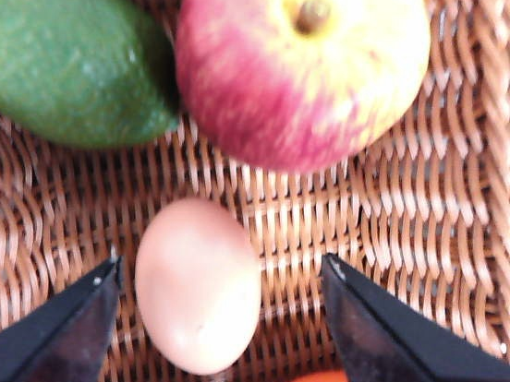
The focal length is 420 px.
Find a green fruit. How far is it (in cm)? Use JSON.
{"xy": [30, 32], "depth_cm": 10.8}
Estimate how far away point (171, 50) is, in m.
0.134
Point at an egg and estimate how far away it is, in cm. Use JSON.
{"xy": [197, 272], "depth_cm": 13.3}
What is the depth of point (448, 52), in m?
0.131
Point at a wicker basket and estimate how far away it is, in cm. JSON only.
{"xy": [22, 212], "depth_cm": 15.7}
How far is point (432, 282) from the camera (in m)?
0.150
